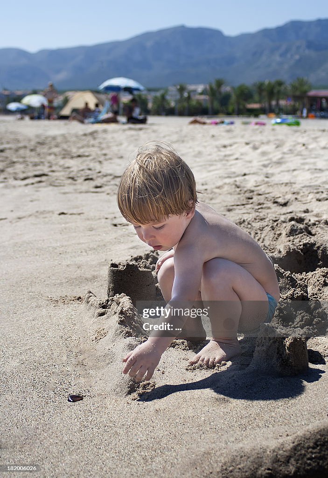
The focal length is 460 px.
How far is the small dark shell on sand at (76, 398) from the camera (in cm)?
156.4
